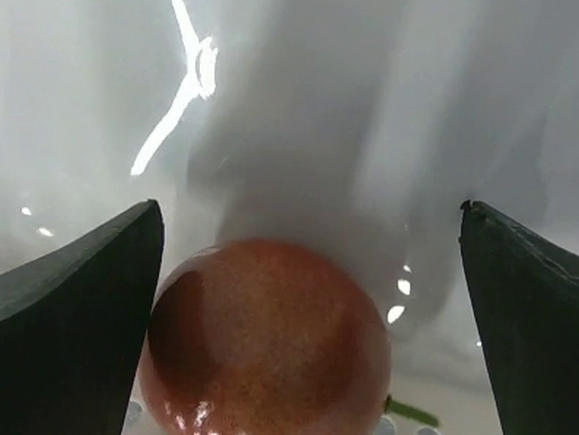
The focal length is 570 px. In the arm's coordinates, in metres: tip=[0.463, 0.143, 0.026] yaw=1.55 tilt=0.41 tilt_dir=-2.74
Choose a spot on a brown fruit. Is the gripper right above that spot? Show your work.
Brown fruit: pixel (266, 361)
Spot straight below the gripper: (313, 194)
Error right in the image ≈ -0.004 m
Error up in the image ≈ -0.018 m
Image right, in the arm's axes = (cos(yaw), sin(yaw)) = (cos(1.55), sin(1.55)) = (0.021, 1.000)
Image up, in the arm's axes = (-sin(yaw), cos(yaw)) = (-1.000, 0.021)
Move = error right * image right + error up * image up = -0.004 * (0.021, 1.000) + (-0.018) * (-1.000, 0.021) = (0.018, -0.004) m
New position = tip + move = (0.463, 0.143) + (0.018, -0.004) = (0.481, 0.139) m
Distance to move = sqrt(0.018^2 + (-0.004)^2) = 0.018 m
Lined up (within 0.02 m)? 0.018 < 0.02, so yes
